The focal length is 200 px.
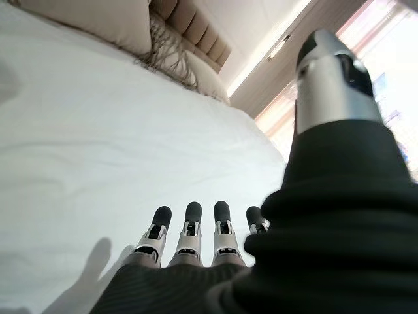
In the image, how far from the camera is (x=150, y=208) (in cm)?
30.7

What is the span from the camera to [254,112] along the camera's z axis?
2.849m

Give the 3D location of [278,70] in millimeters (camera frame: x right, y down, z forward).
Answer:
(912, -1086, 2522)

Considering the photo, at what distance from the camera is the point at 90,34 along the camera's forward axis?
0.776 m

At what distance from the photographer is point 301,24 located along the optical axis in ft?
7.330

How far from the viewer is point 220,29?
71.01 inches

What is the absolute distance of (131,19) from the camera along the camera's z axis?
905 millimetres

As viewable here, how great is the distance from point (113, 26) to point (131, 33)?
0.314 ft

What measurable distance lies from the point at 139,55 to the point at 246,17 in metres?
1.375

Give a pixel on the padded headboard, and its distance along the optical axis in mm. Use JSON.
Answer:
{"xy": [192, 33], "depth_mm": 1480}

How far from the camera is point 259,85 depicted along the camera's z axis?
268.0 centimetres

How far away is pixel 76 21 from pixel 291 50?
2356 millimetres

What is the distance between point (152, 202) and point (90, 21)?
794 mm

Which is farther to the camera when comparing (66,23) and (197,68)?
(197,68)

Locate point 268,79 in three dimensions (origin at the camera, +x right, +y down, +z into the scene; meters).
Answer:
(0.818, -1.006, 2.606)

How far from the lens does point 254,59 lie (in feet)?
8.175
